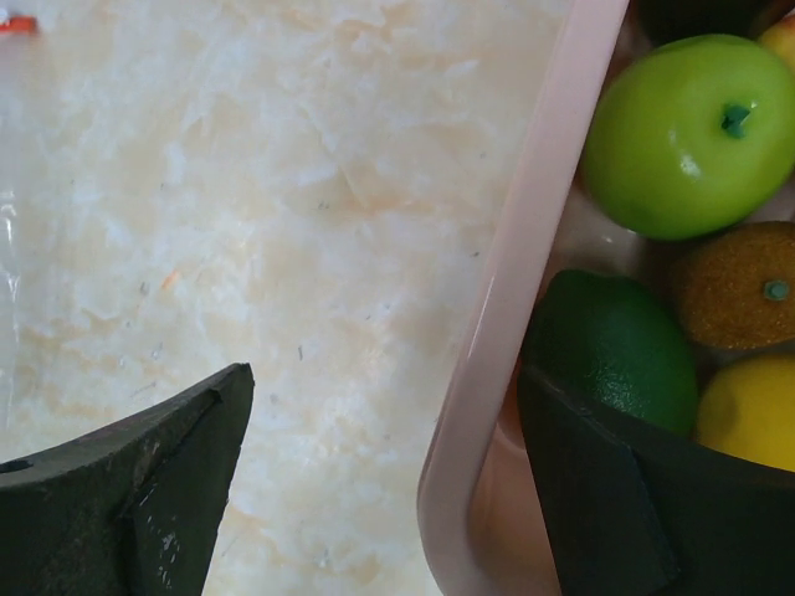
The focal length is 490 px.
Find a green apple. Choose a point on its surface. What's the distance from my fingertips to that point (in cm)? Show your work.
Where the fingertips would meet: pixel (385, 368), depth ≈ 14.9 cm
Green apple: pixel (691, 139), depth ≈ 16.3 cm
Forward = object depth - fingertip depth = 16.3 - 14.9 = 1.4 cm
Right of the fingertips ≈ 10.3 cm
Down from the fingertips ≈ -7.5 cm
Total distance = √(forward² + right² + down²) = √(1.4² + 10.3² + (-7.5)²) = 12.8 cm
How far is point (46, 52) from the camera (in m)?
0.296
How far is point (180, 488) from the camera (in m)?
0.097
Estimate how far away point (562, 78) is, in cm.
12.1
